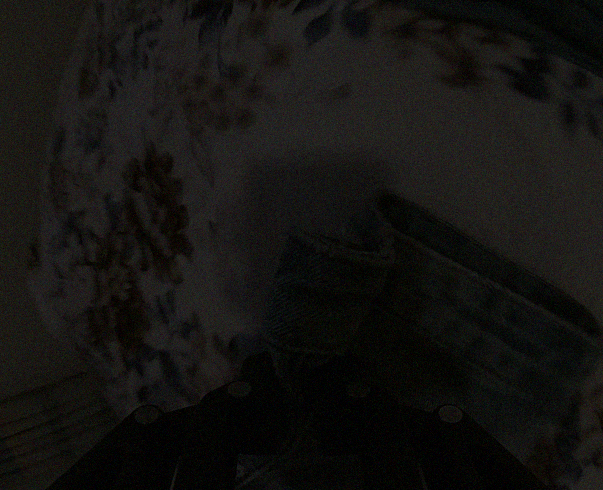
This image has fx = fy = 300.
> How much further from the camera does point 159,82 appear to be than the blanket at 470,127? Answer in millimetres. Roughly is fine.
approx. 131 mm
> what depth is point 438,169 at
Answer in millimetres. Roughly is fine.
approx. 143 mm
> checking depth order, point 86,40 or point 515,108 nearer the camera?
point 515,108
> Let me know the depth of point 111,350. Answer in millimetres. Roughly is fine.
approx. 369 mm
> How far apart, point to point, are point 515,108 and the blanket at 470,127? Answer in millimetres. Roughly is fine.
approx. 30 mm
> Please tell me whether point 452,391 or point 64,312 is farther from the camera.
point 64,312
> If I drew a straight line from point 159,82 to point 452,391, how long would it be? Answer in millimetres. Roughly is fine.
approx. 361 mm
